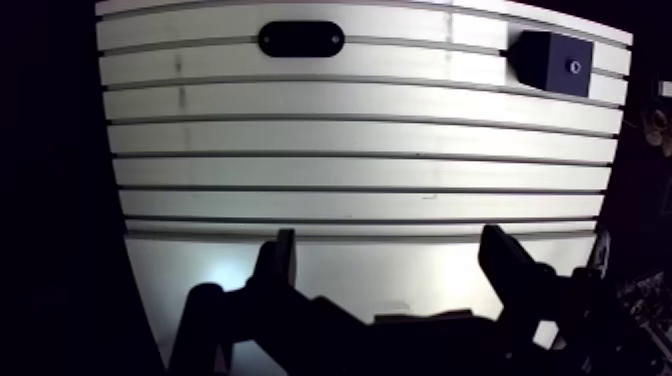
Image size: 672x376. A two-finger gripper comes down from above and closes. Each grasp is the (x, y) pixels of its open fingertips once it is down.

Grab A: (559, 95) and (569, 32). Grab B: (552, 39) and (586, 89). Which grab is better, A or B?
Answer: A

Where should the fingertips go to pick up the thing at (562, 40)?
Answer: [[553, 95], [568, 32]]

